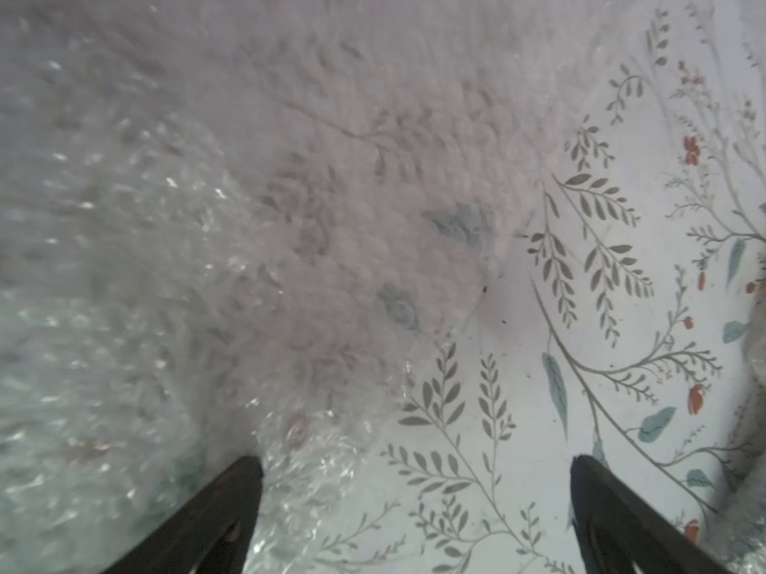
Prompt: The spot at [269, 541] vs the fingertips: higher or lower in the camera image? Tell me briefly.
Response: In the camera image, the spot at [269, 541] appears lower than the fingertips.

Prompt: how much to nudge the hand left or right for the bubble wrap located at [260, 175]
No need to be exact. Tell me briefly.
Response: 45 mm left, more or less.

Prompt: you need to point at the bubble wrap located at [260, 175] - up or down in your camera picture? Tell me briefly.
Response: Up from the camera's view.

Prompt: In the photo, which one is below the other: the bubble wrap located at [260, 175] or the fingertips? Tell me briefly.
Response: The fingertips appear below the bubble wrap located at [260, 175] in the photo.

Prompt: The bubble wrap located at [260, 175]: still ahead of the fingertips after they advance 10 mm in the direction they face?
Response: Yes.

